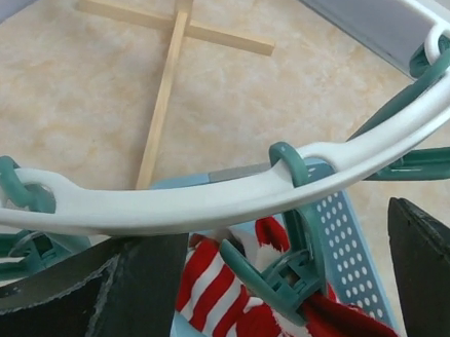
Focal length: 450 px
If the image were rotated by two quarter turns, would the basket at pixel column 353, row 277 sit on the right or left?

left

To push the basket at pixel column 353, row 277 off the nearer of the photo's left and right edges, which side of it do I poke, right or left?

left

